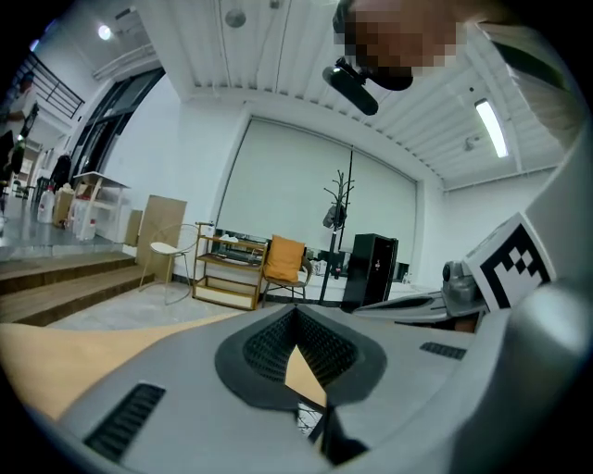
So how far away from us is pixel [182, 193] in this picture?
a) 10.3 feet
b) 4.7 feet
b) 4.7 feet
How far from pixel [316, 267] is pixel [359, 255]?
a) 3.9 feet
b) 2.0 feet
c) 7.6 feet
b) 2.0 feet
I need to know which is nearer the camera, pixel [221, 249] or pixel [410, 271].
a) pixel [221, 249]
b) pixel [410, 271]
a) pixel [221, 249]
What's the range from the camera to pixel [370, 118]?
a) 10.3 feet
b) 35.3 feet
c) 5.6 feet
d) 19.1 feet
c) 5.6 feet
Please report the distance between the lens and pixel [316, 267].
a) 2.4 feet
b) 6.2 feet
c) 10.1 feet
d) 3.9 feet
b) 6.2 feet
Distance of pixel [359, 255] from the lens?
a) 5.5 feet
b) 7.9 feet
a) 5.5 feet
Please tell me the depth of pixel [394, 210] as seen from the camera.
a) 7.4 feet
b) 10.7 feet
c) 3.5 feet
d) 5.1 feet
a) 7.4 feet
